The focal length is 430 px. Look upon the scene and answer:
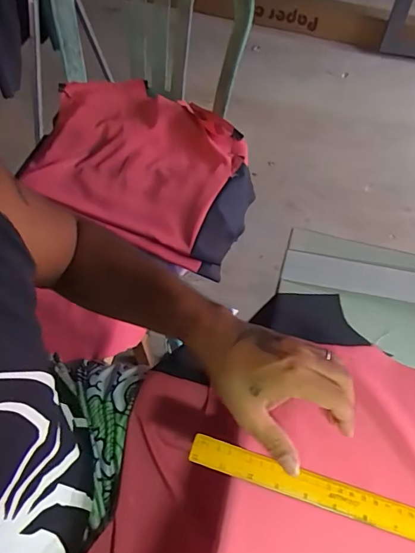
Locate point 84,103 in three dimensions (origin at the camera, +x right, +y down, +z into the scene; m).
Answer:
(-0.270, -0.378, 0.945)

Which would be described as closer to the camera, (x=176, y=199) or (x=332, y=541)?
(x=332, y=541)

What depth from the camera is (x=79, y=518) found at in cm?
41.2

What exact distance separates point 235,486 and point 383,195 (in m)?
1.417

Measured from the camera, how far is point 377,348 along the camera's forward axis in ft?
1.478

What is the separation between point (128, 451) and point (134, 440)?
1.4 centimetres

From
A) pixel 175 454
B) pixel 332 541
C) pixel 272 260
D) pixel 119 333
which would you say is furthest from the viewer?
pixel 272 260

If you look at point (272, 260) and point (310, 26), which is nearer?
point (272, 260)

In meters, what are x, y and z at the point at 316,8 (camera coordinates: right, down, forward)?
(0.538, -1.332, 2.143)

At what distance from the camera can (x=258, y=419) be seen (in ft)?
1.191

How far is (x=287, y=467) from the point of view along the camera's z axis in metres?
0.355

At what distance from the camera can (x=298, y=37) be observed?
222.4 centimetres

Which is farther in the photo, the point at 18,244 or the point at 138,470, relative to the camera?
the point at 138,470

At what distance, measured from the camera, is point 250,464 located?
38.4 cm

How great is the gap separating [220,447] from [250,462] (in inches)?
1.16

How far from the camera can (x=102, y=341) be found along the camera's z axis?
768 mm

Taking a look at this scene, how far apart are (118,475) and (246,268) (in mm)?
998

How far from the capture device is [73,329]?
761mm

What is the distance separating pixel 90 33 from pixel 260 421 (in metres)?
1.613

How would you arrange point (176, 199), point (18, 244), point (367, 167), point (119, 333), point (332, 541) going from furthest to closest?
1. point (367, 167)
2. point (176, 199)
3. point (119, 333)
4. point (332, 541)
5. point (18, 244)

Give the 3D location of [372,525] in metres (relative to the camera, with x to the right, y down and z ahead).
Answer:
(0.139, 0.209, 0.363)

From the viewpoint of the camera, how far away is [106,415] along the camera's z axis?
51.4cm

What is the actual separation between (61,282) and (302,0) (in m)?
2.266
